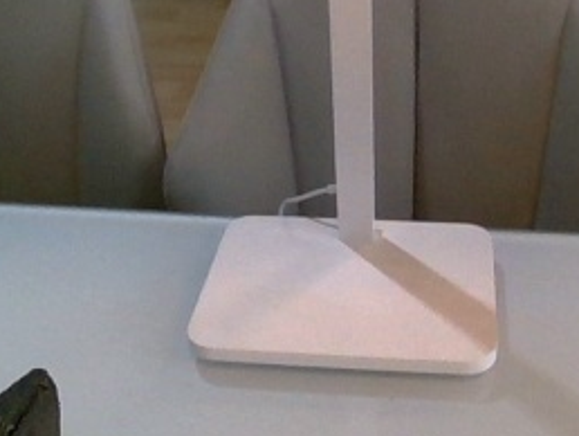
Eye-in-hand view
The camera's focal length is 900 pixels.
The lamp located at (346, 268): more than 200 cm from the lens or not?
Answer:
no
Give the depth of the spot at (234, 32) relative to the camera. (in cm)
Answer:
~90.7 cm
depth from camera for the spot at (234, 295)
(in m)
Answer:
~0.683 m
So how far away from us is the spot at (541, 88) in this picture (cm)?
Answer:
~88.3 cm
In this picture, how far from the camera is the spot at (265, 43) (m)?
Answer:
~0.904 m
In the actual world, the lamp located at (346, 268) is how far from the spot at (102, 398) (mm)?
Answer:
~207 mm
